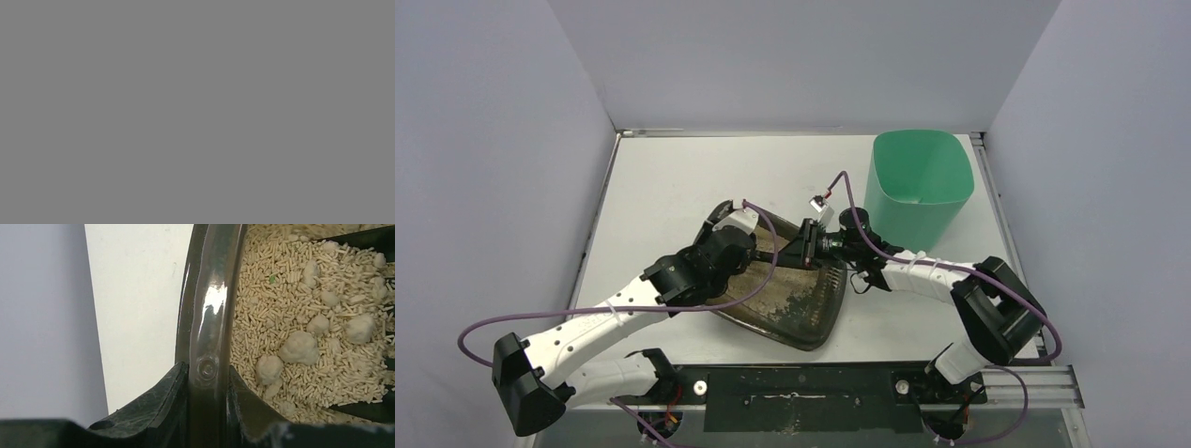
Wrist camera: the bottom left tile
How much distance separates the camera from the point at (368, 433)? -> I'd estimate 1.2 in.
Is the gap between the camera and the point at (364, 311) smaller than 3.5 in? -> no
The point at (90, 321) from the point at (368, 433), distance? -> That's roughly 22.5 in.
